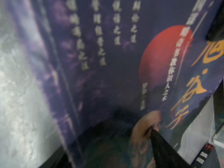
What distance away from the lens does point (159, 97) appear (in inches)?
3.41

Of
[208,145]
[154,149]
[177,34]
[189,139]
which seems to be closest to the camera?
[177,34]

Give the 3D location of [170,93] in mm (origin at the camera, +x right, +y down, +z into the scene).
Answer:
(56, 9, 90)

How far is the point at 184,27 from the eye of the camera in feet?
0.191

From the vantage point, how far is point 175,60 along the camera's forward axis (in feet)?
0.235

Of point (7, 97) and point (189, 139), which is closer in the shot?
point (7, 97)

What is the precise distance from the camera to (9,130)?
0.256ft

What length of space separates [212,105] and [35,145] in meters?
0.363

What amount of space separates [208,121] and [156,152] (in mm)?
259

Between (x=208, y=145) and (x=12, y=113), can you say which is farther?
(x=208, y=145)

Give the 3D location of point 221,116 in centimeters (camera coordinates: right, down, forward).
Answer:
(31.6, 8.9, 26.7)

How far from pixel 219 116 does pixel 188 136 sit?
0.163 meters

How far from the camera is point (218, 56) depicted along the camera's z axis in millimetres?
84

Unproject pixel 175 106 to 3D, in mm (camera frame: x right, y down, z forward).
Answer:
(70, 23, 103)

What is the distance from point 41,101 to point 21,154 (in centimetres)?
4.2

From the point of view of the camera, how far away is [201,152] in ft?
0.716

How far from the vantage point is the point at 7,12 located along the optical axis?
7.3 cm

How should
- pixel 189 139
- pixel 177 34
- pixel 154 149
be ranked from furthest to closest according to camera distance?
pixel 189 139, pixel 154 149, pixel 177 34

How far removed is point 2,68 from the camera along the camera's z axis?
0.244ft

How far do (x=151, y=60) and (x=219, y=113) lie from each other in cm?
35.0

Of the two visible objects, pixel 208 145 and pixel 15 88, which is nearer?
pixel 15 88

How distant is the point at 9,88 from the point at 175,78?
137 mm

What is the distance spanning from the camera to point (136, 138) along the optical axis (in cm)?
9.7
